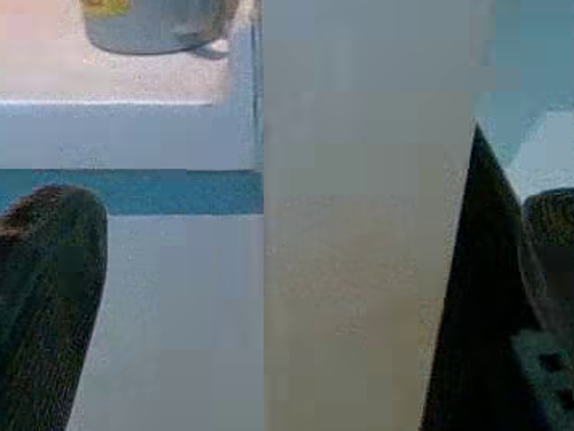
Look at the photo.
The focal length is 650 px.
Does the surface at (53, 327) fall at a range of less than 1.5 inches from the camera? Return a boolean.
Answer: False
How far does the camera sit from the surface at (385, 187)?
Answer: 11.5 inches.
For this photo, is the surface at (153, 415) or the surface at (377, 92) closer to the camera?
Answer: The surface at (377, 92).
